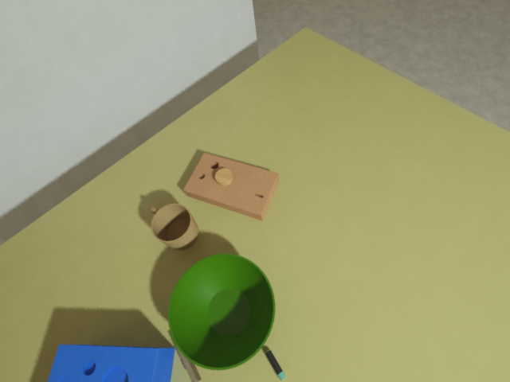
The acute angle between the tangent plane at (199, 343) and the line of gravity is 36°.
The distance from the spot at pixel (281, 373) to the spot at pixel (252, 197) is 11.9 inches.
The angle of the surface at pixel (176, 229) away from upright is 90°.
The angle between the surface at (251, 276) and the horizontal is 56°.
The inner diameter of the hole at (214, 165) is 0.8 inches.
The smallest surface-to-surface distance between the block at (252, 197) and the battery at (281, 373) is 9.0 inches.
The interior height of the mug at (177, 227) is 2.3 inches.
